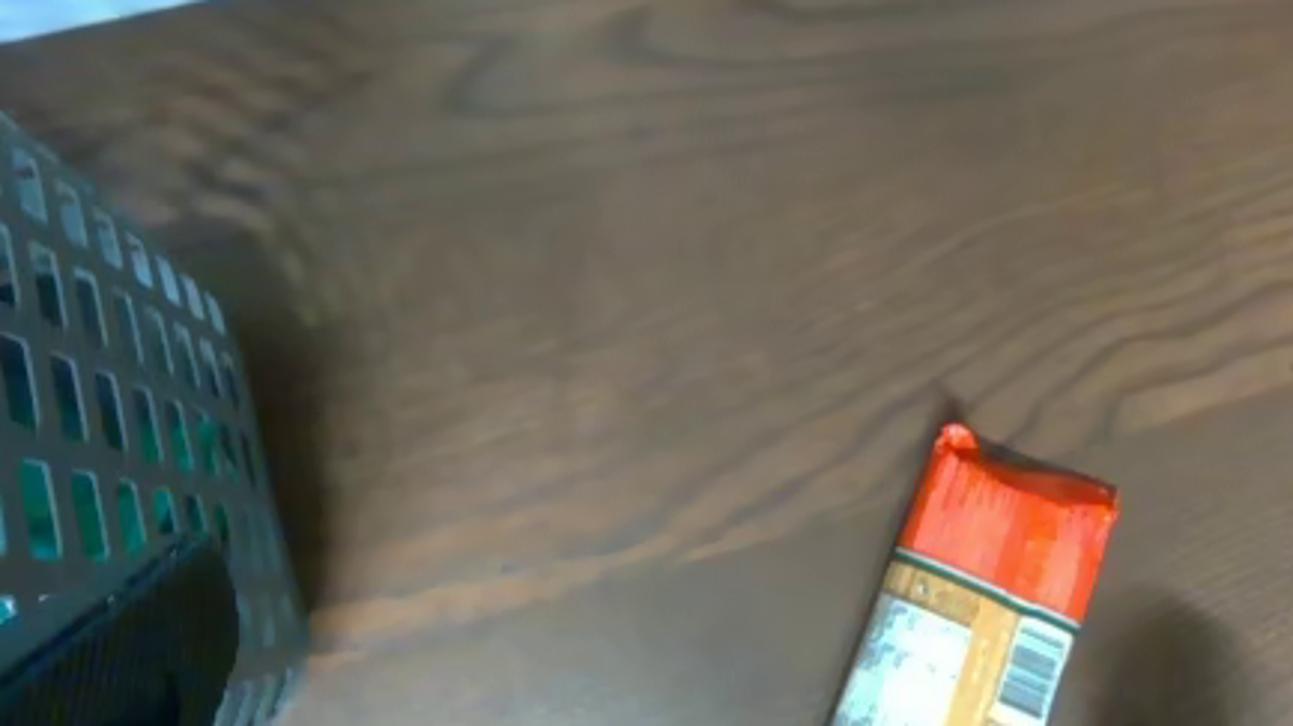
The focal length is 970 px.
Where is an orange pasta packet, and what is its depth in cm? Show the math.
Location: (945, 709)
Edge pixels: (872, 609), (1057, 679)
Apparent size = √((1057 - 872)² + (679 - 609)²) = 198 px
Real size ≈ 8.4 cm
Distance = focal length · real size / apparent size = 970 · 8.4 / 198 = 41.2 cm
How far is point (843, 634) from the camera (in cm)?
44.0
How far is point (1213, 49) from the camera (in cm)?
53.6
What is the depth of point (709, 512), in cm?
45.4
